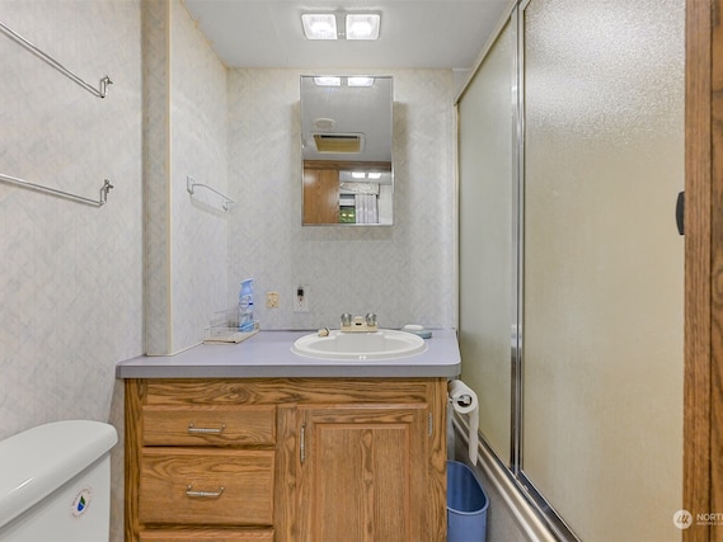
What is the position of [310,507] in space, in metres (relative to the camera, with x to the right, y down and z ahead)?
(-0.16, 0.76, 1.19)

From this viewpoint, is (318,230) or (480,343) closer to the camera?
(480,343)

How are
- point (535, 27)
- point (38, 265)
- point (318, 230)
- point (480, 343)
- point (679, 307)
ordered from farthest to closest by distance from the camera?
point (318, 230)
point (480, 343)
point (535, 27)
point (38, 265)
point (679, 307)

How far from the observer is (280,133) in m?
1.88

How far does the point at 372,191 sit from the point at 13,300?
1.40m

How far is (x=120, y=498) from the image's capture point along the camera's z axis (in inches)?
46.0

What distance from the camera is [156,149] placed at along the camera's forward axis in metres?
1.30

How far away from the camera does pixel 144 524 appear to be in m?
1.18

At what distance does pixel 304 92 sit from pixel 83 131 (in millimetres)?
1050

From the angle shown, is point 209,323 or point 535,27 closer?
point 535,27

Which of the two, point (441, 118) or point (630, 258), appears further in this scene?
point (441, 118)

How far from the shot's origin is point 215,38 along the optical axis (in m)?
1.61

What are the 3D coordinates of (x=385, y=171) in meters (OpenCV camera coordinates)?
(0.12, -0.50, 1.84)

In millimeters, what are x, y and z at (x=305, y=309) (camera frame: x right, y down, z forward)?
(-287, 195, 1876)

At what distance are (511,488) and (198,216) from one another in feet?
5.09

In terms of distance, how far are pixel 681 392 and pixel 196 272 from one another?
60.2 inches

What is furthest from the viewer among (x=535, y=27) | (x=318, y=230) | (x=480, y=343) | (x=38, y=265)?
(x=318, y=230)

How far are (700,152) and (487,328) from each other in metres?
1.14

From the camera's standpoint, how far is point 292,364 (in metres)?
1.20

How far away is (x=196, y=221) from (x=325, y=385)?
2.83 feet

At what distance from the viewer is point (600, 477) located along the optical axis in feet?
2.69

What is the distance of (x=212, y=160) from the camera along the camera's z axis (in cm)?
168

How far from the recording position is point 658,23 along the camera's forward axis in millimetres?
673
